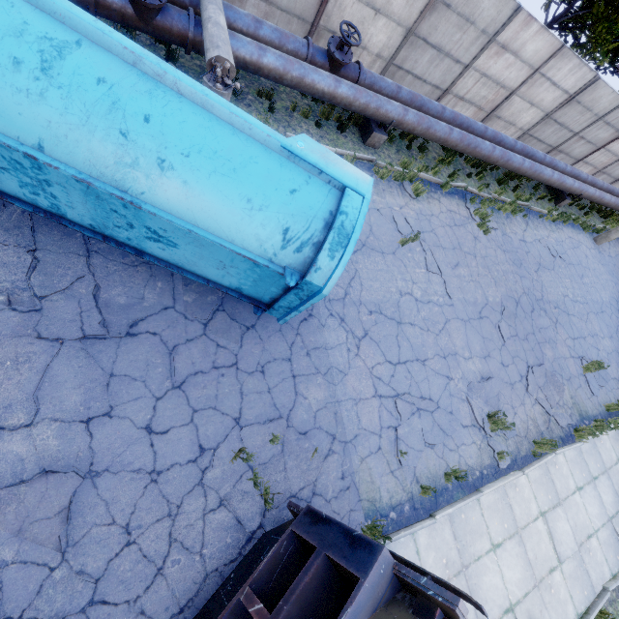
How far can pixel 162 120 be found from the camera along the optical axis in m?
3.23

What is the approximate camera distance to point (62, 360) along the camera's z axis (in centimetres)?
420

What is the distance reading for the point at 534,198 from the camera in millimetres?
14664

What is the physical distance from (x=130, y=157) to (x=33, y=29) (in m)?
1.26

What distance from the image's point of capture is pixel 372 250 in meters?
8.01

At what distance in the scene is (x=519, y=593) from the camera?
6352 mm

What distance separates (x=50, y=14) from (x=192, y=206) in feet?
6.75

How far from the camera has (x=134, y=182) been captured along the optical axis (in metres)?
3.33

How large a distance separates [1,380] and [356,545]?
4.65 m

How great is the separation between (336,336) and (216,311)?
249cm

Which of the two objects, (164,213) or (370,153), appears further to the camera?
(370,153)

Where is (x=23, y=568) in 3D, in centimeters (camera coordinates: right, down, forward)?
(-316, 286, 343)

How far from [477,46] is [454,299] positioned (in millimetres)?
8800

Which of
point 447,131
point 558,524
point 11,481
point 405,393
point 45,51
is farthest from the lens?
point 447,131

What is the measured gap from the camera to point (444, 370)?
7652 millimetres

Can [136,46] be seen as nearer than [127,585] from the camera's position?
Yes

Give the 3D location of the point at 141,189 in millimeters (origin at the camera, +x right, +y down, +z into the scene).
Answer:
(-1830, -1313, 3375)

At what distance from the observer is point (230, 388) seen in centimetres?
513

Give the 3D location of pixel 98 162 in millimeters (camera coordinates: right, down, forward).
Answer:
(-2188, -1527, 3205)

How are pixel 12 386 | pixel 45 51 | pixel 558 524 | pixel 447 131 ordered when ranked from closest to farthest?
pixel 45 51, pixel 12 386, pixel 558 524, pixel 447 131

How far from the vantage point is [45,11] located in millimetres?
2914

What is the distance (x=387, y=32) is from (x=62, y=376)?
479 inches

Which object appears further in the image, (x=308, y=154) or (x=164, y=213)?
(x=308, y=154)
